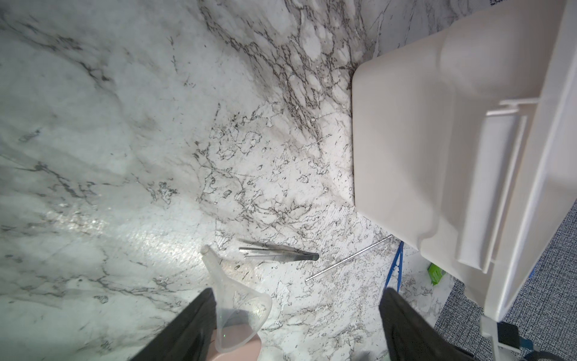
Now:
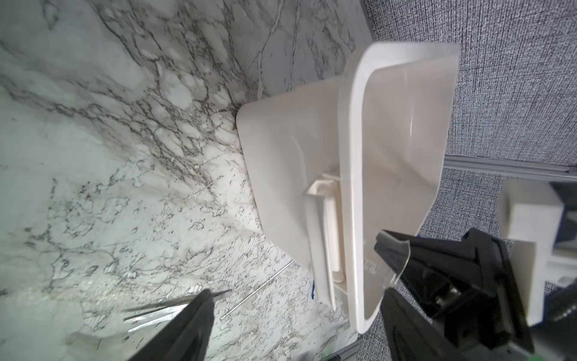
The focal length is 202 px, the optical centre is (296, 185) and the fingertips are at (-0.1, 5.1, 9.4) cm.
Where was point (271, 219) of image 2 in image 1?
[368, 189]
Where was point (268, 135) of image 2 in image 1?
[401, 84]
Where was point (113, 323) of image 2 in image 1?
[232, 248]
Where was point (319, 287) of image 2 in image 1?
[468, 242]
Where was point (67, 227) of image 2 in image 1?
[219, 149]
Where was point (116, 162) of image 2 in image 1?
[259, 99]
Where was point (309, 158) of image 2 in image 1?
[464, 101]
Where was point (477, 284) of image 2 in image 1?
out of view
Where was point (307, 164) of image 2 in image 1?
[457, 109]
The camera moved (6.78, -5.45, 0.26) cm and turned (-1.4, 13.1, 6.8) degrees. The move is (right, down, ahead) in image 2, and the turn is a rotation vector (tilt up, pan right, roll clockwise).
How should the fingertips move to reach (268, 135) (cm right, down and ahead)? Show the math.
Match in image 1: (401, 84)
Lens distortion: small
Without the rotation = (401, 84) rotated by (1.4, -13.1, -6.8) degrees = (337, 78)
Parallax in x = 337 - 268 = 69 px
Pixels from centre = 337 - 296 = 41 px
Depth = (focal length * move right - pixels from centre * move ahead) / parallax = (202 * 6.78 - 41 * 0.26) / 69 = (1369.56 - 10.66) / 69 = 1358.9 / 69 = 19.7 cm
Right of the camera ≈ -2.8 cm
Down from the camera ≈ -4.5 cm
Offset = (right, down, depth) - fingertips = (-2.8, -4.5, 19.7) - (-0.1, 5.1, 9.4) = (-2.7, -9.6, 10.3) cm
Between the fingers? no
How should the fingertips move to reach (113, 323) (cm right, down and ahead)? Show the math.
Match in image 1: (232, 248)
Lens distortion: small
Without the rotation = (232, 248) rotated by (1.4, -13.1, -6.8) degrees = (186, 259)
Parallax in x = 186 - 113 = 73 px
Pixels from centre = 186 - 296 = -110 px
Depth = (focal length * move right - pixels from centre * move ahead) / parallax = (202 * 6.78 - (-110) * 0.26) / 73 = (1369.56 - (-28.6)) / 73 = 1398.16 / 73 = 19.2 cm
Right of the camera ≈ -17.6 cm
Down from the camera ≈ 12.3 cm
Offset = (right, down, depth) - fingertips = (-17.6, 12.3, 19.2) - (-0.1, 5.1, 9.4) = (-17.5, 7.2, 9.8) cm
Between the fingers? no
